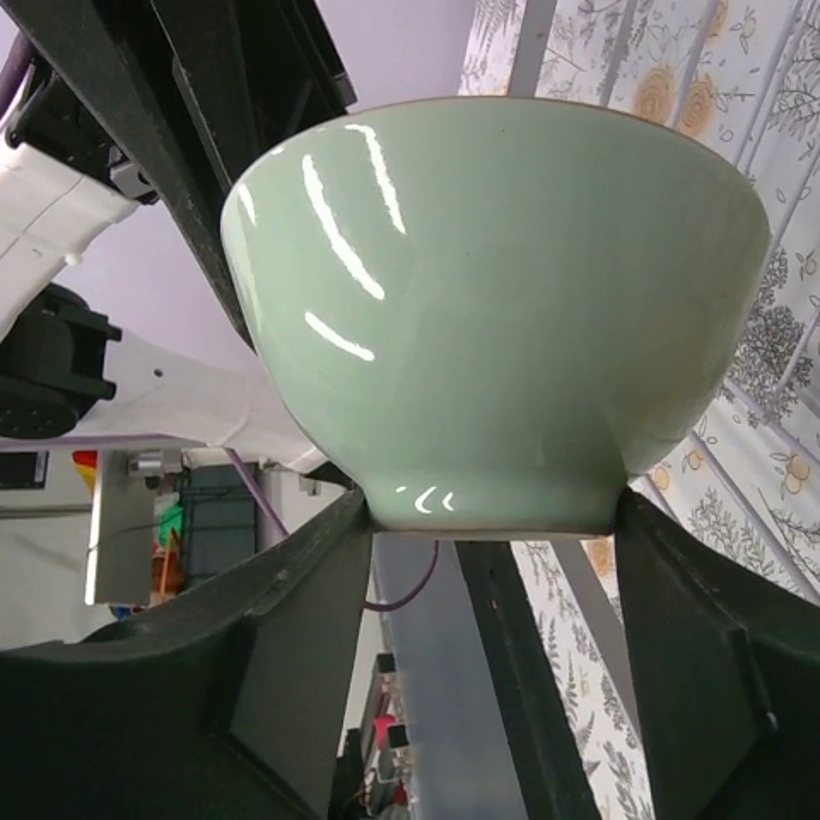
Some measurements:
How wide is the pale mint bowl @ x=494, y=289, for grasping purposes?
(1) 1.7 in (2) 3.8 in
2
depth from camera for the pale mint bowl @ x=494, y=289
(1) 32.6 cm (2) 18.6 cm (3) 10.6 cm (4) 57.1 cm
3
